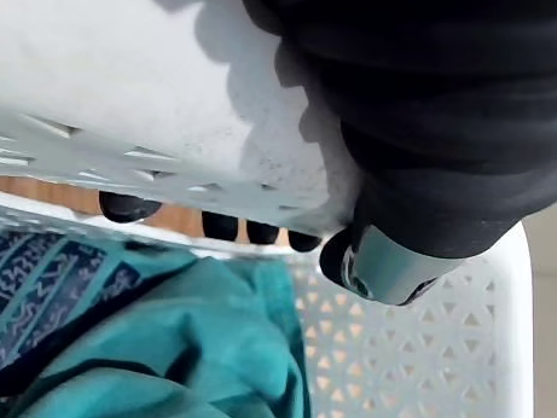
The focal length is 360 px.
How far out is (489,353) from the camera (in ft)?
0.49

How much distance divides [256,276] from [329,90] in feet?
0.44

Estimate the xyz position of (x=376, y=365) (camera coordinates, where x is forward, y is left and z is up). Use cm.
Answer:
(17.6, -4.5, -7.3)

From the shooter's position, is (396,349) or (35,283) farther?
(396,349)

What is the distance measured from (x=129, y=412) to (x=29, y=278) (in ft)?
0.20

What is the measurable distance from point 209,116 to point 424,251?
5.4cm

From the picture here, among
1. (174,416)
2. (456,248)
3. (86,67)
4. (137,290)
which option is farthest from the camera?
(137,290)

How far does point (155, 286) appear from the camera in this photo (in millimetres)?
147

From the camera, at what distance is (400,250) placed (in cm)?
8.4

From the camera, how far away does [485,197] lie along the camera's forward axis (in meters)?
0.07

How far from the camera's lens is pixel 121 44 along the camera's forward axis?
52 mm

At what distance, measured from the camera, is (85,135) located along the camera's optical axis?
0.199 ft

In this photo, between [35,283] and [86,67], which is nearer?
[86,67]

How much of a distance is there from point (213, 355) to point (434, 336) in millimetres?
95

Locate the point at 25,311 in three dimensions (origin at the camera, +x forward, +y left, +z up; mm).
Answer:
(126, 91, -37)

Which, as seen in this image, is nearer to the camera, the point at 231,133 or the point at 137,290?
the point at 231,133

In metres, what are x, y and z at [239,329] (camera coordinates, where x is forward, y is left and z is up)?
(0.158, 0.017, -0.052)

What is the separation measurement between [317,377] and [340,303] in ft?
0.13

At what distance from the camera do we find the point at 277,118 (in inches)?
2.70

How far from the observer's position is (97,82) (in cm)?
5.4

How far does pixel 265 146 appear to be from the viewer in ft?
0.23

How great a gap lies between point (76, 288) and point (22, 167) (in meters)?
0.07

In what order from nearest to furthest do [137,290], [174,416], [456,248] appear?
[456,248], [174,416], [137,290]
